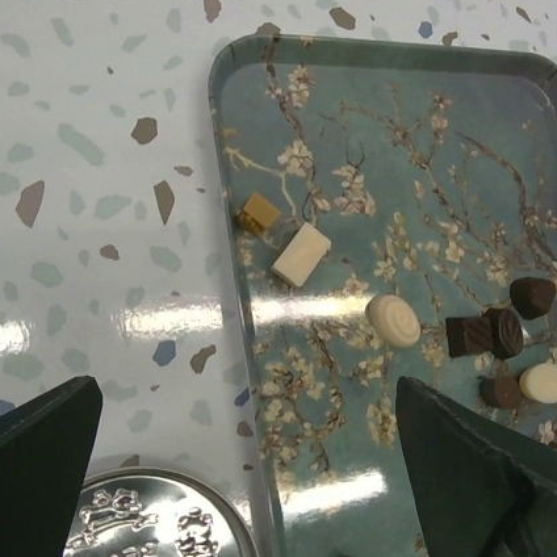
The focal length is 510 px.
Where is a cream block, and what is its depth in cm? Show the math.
Position in the image: (308, 246)
Endpoints: (284, 280), (319, 231)
Apparent size = sqrt((319 - 284)**2 + (280 - 231)**2) = 60 px
Real size ~ 3.8 cm
Depth = focal length * real size / apparent size = 510 * 3.8 / 60 = 32.3 cm
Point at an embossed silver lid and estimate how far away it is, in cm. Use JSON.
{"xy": [158, 541], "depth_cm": 27.4}
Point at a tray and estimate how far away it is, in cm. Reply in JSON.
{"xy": [442, 163], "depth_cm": 37.0}
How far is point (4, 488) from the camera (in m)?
0.094
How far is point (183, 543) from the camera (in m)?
0.278
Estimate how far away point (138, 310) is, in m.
0.292
